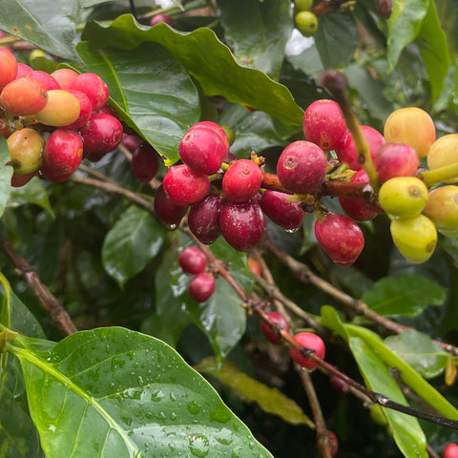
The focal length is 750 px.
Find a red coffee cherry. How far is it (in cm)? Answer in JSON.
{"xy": [309, 344], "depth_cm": 31.5}
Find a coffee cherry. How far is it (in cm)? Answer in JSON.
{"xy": [340, 238], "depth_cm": 20.8}
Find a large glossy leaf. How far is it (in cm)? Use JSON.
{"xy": [204, 65], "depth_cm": 26.3}
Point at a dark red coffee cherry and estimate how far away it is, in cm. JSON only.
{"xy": [242, 224], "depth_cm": 21.7}
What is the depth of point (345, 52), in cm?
39.0
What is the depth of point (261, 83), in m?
0.242
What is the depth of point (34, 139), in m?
0.224
